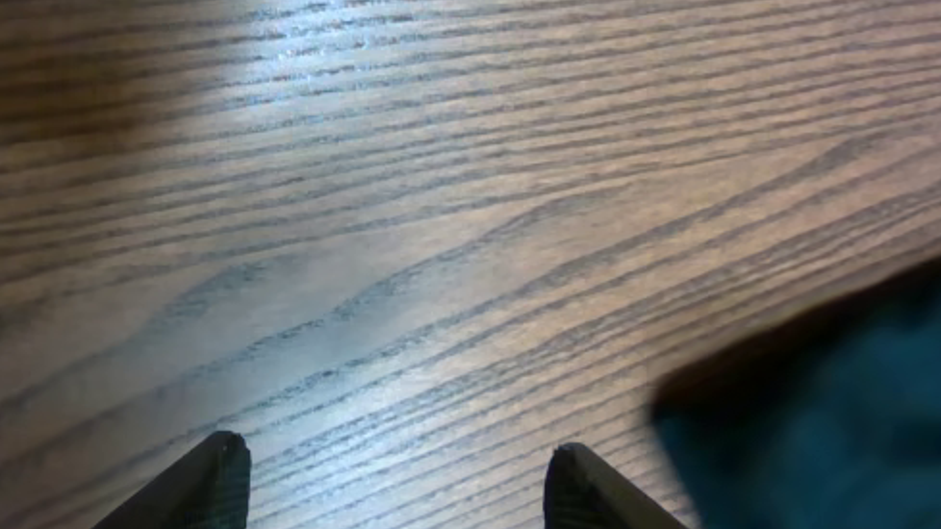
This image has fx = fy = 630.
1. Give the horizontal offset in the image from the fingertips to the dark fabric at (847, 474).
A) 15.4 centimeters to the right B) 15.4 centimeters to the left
A)
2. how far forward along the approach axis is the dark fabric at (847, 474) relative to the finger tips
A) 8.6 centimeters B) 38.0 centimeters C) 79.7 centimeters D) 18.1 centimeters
A)
